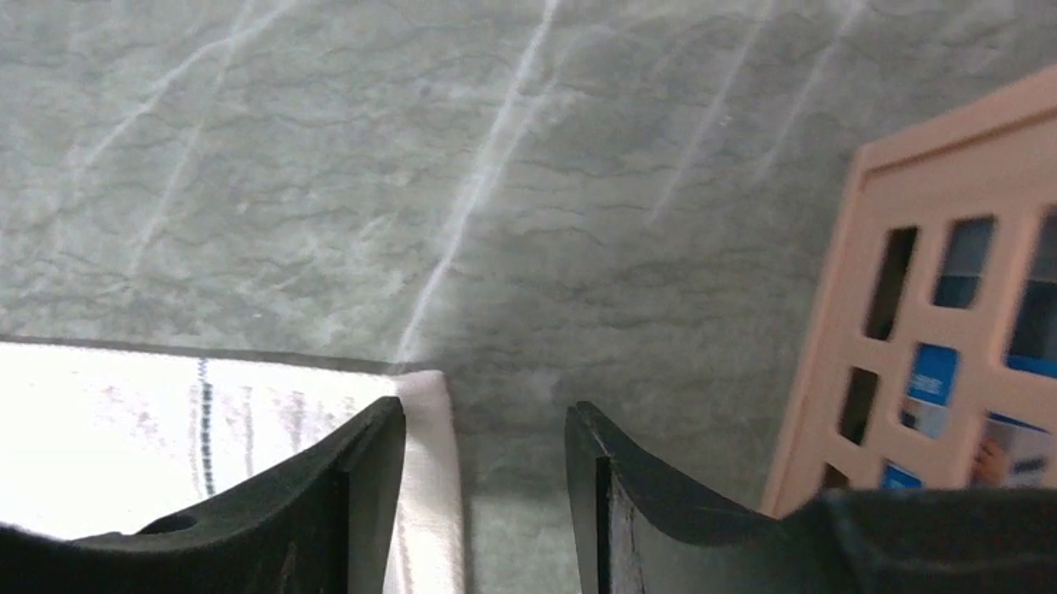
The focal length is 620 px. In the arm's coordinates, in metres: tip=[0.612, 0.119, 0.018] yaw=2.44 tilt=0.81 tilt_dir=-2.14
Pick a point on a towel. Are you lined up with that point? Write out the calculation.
Towel: pixel (64, 440)
Going straight down, the gripper lands at: (489, 408)
Offset right in the image ≈ -0.122 m
Offset up in the image ≈ -0.012 m
Image right, in the arm's axes = (cos(yaw), sin(yaw)) = (cos(2.44), sin(2.44)) = (-0.764, 0.645)
Image up, in the arm's axes = (-sin(yaw), cos(yaw)) = (-0.645, -0.764)
Move = offset right * image right + offset up * image up = -0.122 * (-0.764, 0.645) + (-0.012) * (-0.645, -0.764) = (0.101, -0.070) m
New position = tip + move = (0.612, 0.119) + (0.101, -0.070) = (0.713, 0.049) m
Length of the move = sqrt(0.101^2 + (-0.070)^2) = 0.123 m
Lined up (within 0.02 m)? 0.123 >= 0.02, so no
